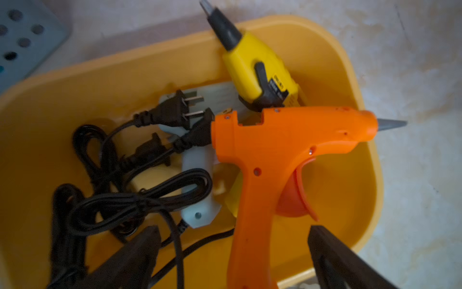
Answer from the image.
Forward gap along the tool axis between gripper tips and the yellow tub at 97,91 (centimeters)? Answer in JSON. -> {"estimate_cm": 6}
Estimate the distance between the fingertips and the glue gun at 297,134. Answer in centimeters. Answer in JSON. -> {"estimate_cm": 7}
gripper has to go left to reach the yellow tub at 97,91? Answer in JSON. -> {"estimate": true}
